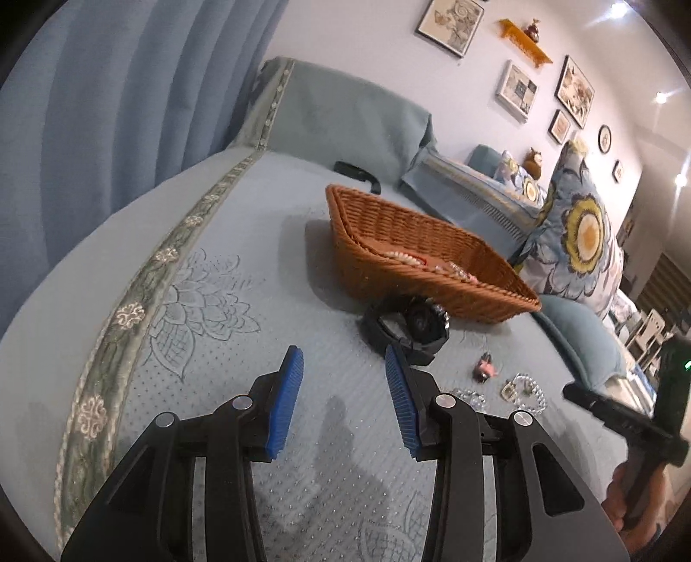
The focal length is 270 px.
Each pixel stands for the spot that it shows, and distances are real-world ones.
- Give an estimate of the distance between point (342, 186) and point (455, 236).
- 0.204 m
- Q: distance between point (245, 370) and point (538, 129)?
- 2.054 m
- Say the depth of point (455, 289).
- 0.223 m
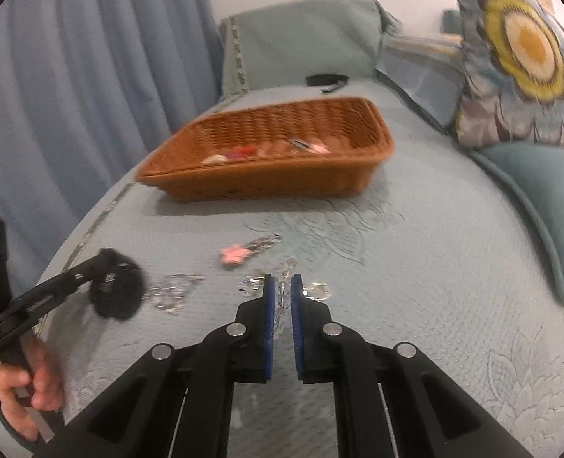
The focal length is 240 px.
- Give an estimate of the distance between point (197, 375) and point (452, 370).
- 0.150 m
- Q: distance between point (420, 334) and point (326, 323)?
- 0.097 m
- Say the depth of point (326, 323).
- 0.078 m
